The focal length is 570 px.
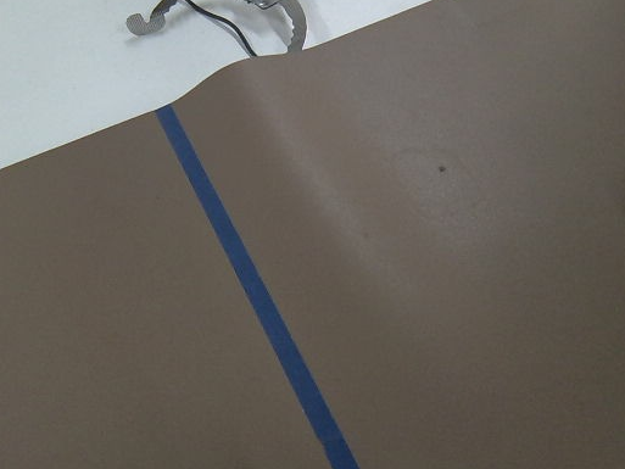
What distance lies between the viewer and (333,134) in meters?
0.32

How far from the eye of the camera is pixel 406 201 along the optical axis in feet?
0.99

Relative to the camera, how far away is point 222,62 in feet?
1.63

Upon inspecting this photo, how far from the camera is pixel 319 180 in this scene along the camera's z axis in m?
0.31

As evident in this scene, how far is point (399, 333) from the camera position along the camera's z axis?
266 millimetres

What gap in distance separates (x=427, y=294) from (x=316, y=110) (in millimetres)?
128

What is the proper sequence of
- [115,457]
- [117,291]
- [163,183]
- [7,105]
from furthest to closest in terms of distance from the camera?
[7,105] → [163,183] → [117,291] → [115,457]

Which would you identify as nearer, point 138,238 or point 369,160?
point 138,238

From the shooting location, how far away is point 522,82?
0.34 metres

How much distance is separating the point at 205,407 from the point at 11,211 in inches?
6.08

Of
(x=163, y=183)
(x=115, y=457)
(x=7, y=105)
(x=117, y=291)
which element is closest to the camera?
(x=115, y=457)

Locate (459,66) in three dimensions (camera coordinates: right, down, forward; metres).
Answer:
(0.090, -0.102, 0.348)

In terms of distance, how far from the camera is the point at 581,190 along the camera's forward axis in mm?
302

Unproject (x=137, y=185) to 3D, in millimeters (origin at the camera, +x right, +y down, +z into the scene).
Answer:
(-96, -27, 309)

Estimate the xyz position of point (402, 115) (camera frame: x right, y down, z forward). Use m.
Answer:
(0.052, -0.069, 0.330)

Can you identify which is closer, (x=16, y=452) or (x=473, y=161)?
(x=16, y=452)

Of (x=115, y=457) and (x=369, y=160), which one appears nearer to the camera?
(x=115, y=457)

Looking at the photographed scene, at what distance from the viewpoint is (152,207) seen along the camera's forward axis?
302mm

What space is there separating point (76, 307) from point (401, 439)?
0.17 meters

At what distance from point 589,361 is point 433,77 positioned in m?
0.18

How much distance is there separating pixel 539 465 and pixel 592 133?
18.6 cm

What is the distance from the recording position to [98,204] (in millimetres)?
304

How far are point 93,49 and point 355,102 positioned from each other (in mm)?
297
